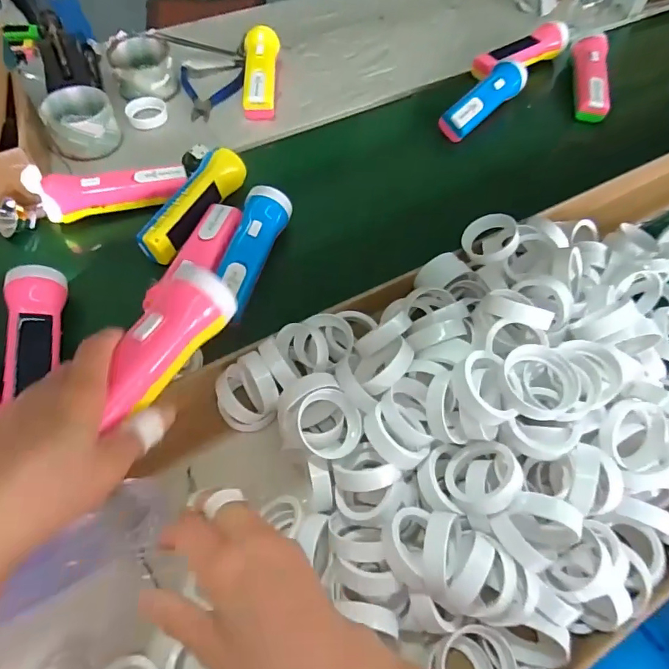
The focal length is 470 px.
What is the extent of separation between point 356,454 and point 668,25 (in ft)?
3.706

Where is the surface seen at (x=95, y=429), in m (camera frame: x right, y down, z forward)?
(-0.135, 0.054, 0.267)

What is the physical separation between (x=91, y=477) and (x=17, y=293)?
289 millimetres

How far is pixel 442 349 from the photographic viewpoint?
0.376 meters

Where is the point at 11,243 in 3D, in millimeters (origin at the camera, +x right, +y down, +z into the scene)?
(-374, -105, 545)

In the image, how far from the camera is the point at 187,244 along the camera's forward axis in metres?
0.508

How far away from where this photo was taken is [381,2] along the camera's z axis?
2.780ft

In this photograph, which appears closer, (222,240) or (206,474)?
(206,474)

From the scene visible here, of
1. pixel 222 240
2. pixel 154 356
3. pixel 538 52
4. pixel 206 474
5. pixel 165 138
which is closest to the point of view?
pixel 154 356

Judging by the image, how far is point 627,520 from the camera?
360 millimetres

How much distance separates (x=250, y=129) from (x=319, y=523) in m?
0.538

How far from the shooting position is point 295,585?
267mm

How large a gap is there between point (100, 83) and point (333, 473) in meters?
0.669

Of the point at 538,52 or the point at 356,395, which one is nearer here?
the point at 356,395

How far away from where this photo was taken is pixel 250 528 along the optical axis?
0.932 feet

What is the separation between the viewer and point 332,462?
36.3 centimetres

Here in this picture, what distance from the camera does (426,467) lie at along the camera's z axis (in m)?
0.349

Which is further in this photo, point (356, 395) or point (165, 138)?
point (165, 138)

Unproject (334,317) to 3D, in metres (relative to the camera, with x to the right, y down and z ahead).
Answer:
(0.000, -0.015, 0.428)

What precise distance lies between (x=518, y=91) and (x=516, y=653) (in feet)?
2.341

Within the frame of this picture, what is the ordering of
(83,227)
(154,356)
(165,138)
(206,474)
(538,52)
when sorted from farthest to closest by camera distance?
(538,52) > (165,138) > (83,227) > (206,474) > (154,356)

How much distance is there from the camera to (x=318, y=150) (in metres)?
0.683

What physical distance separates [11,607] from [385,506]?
11.01 inches
